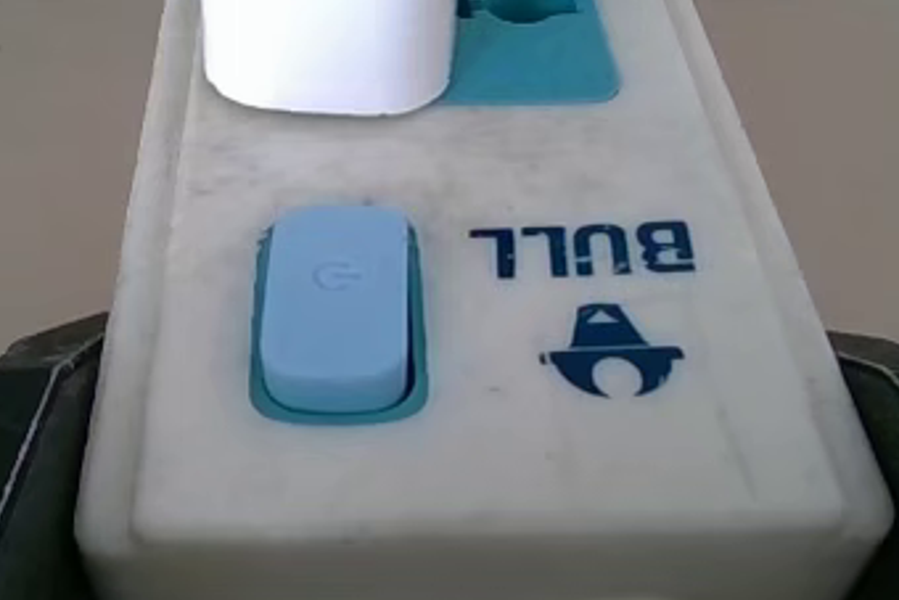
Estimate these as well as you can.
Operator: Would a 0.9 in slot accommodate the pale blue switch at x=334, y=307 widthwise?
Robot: yes
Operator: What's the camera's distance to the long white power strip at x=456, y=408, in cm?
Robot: approximately 7.6 cm
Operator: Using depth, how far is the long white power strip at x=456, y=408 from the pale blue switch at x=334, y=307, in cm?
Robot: approximately 1.2 cm
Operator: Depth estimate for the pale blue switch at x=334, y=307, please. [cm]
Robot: approximately 7.8 cm
